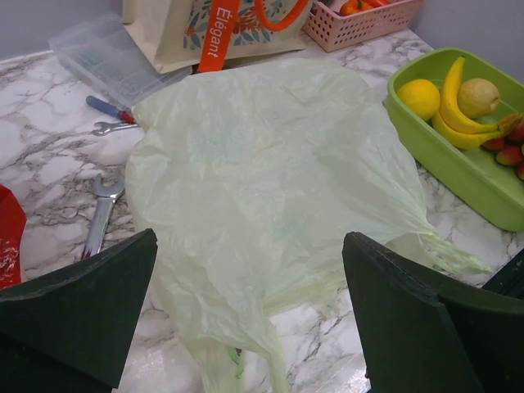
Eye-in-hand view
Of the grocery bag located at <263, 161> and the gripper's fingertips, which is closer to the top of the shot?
the grocery bag located at <263, 161>

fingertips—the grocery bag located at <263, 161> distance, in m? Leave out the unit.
0.302

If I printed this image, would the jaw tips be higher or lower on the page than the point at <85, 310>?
higher

